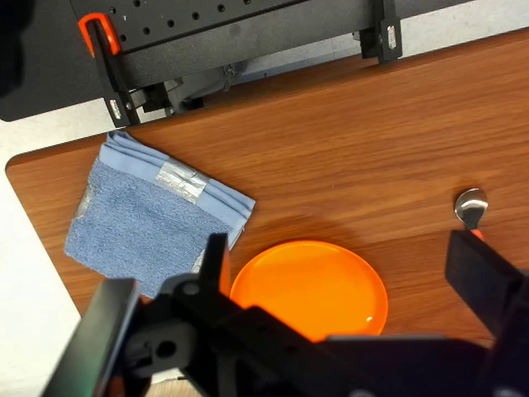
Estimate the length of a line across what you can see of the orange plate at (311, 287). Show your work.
Real size: about 17.9 cm
Edges: (252, 258), (386, 321)
Size in the image = sqrt((386 - 252)^2 + (321 - 258)^2) = 148 px
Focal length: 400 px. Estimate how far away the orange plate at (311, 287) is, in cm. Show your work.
Distance from the camera = focal length * real size / size in the image = 400 * 17.9 / 148 = 48.4 cm
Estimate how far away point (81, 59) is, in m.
0.41
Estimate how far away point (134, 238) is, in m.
0.44
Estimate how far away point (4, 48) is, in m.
0.38
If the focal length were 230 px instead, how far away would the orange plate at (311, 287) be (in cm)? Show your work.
Distance from the camera = focal length * real size / size in the image = 230 * 17.9 / 148 = 27.8 cm
